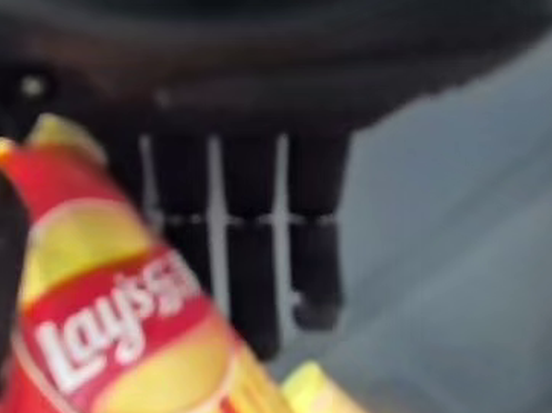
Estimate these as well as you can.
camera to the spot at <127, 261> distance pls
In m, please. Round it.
0.08 m

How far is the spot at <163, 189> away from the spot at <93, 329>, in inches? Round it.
2 in

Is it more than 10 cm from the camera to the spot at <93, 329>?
No

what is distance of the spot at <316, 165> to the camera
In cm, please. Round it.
11 cm

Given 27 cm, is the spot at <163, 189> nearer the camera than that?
Yes

